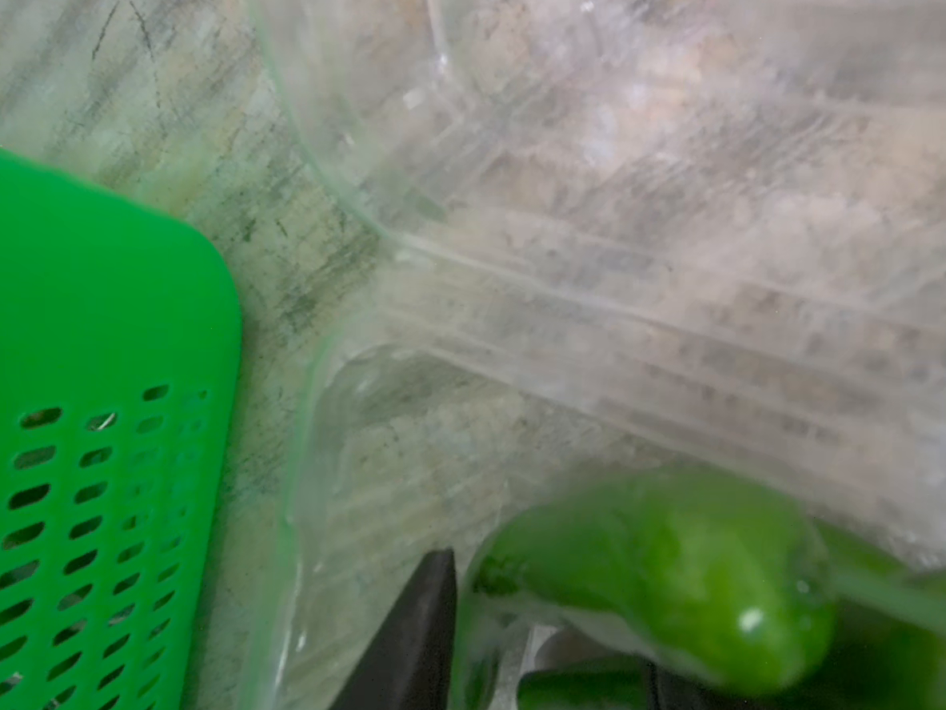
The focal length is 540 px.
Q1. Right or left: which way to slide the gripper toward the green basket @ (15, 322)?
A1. Left.

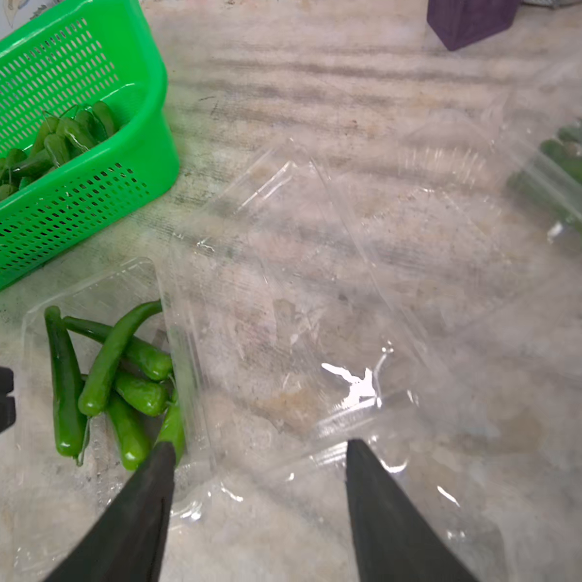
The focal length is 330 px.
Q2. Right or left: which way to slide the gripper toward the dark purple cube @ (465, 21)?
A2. Right.

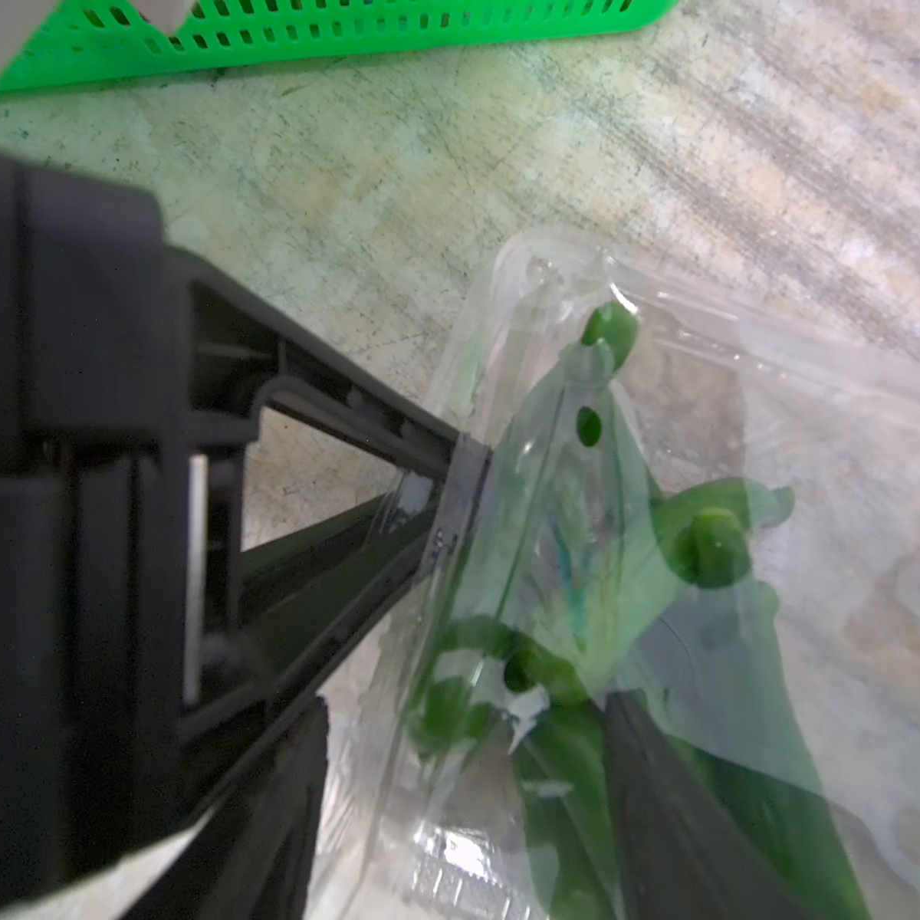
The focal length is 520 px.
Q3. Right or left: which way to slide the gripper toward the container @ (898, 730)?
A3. Right.

